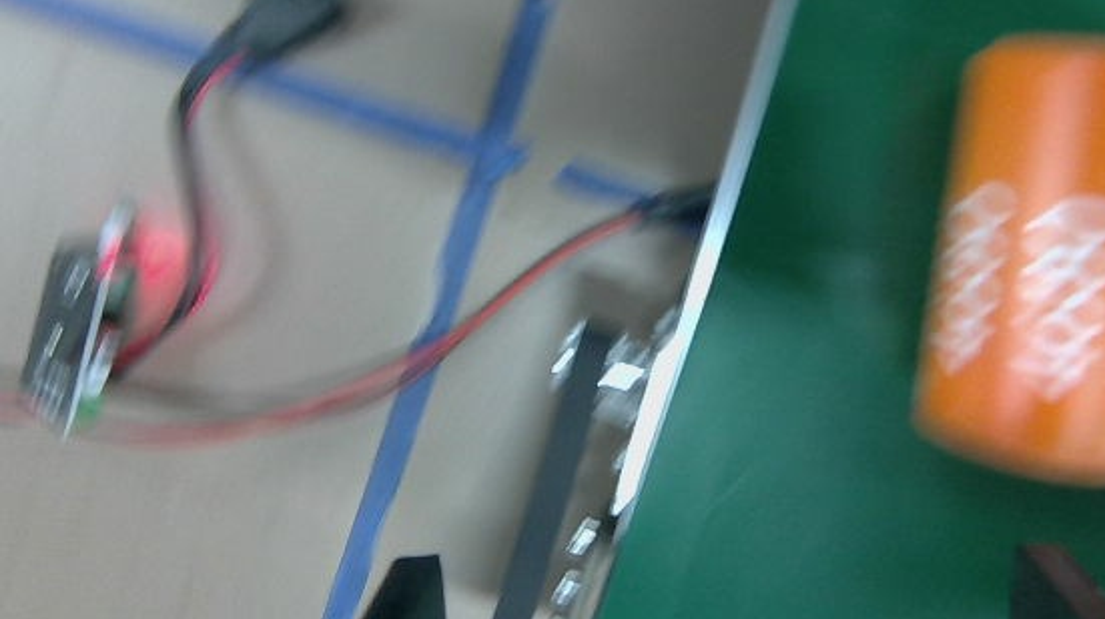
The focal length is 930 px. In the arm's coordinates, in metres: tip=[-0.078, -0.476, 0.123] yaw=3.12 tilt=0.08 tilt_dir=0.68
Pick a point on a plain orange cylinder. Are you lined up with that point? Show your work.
Plain orange cylinder: at (1093, 141)
Where the gripper would land: (715, 457)
Gap right in the image: about 0.074 m
Gap up in the image: about 0.072 m
Image right, in the arm's axes = (cos(yaw), sin(yaw)) = (cos(3.12), sin(3.12)) = (-1.000, 0.022)
Image up, in the arm's axes = (-sin(yaw), cos(yaw)) = (-0.022, -1.000)
Move = gap right * image right + gap up * image up = 0.074 * (-1.000, 0.022) + 0.072 * (-0.022, -1.000) = (-0.076, -0.070) m
Goal = tip + move = (-0.078, -0.476) + (-0.076, -0.070) = (-0.154, -0.546) m
Distance to move = sqrt((-0.076)^2 + (-0.070)^2) = 0.103 m
Lined up (within 0.02 m)? 0.103 >= 0.02, so no
